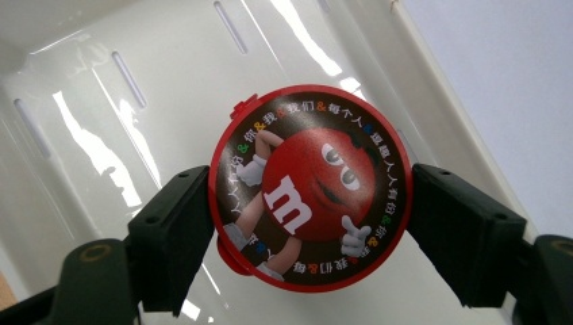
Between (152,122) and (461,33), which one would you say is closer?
(152,122)

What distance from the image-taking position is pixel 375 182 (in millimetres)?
83

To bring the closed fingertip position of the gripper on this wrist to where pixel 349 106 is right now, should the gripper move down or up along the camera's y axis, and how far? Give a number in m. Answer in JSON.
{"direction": "up", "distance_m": 0.022}

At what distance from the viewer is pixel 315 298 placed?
0.165 meters

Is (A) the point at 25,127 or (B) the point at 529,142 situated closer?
(A) the point at 25,127

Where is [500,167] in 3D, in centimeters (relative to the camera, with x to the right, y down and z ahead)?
(13.5, 0.3, 18.4)

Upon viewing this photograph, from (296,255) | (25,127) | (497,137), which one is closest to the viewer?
(296,255)

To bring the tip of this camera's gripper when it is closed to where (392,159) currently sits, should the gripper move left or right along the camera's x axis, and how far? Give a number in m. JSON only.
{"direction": "right", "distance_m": 0.022}

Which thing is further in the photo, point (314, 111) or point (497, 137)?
point (497, 137)

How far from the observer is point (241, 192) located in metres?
0.082

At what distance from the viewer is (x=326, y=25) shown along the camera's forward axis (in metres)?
0.175

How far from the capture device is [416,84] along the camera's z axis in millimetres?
155

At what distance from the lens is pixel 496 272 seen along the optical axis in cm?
6.6

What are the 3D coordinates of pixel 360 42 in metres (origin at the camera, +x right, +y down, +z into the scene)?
(0.044, -0.071, 0.175)

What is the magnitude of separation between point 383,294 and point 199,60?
171mm

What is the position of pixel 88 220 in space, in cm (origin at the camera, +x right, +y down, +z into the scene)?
(-10.5, 3.1, 15.5)

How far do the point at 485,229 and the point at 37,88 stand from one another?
207 mm

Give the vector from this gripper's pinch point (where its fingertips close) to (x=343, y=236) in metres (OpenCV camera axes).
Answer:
(0.007, 0.014, -0.030)

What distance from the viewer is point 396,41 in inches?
5.95

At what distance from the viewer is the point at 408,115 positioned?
0.174m

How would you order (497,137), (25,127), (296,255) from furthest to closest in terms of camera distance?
1. (497,137)
2. (25,127)
3. (296,255)

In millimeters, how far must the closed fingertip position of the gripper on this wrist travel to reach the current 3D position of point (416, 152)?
94

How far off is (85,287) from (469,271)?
8.1cm

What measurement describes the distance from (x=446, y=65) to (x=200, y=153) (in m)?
0.160

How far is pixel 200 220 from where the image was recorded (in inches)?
3.20

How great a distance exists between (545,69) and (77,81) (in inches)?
11.24

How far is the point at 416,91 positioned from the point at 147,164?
0.496 feet
